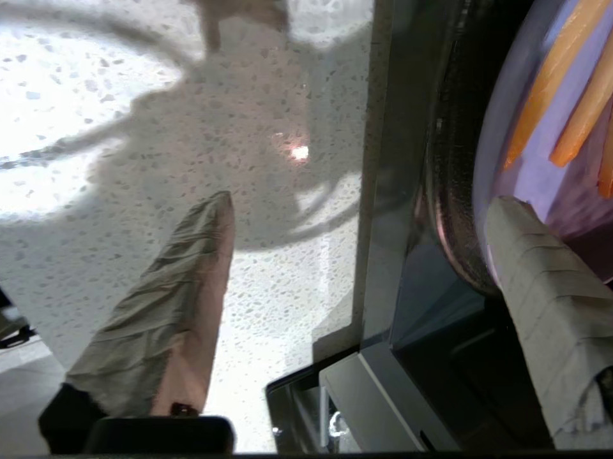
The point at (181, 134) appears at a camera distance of 18.1 cm.
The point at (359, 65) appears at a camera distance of 19.8 cm.
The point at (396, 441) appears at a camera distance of 23.6 cm.
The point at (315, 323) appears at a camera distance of 30.2 cm.
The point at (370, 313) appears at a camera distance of 25.7 cm.
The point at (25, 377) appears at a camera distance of 104.8 cm.
